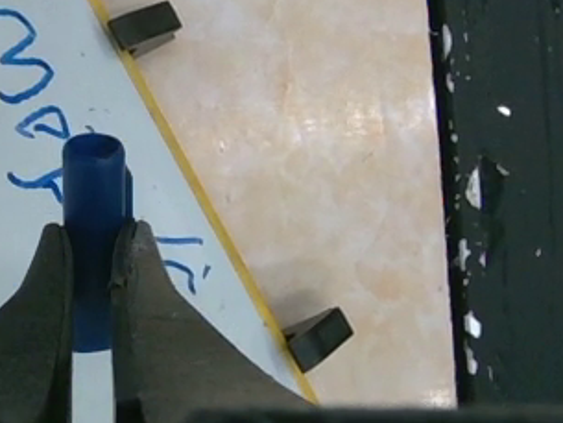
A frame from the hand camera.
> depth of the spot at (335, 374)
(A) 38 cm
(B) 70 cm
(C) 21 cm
A
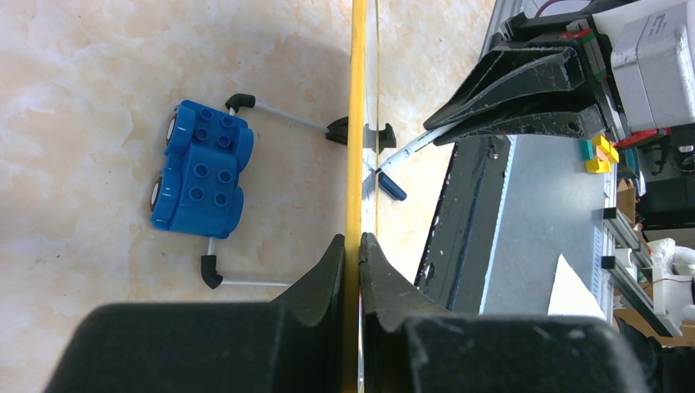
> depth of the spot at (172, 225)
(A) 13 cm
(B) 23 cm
B
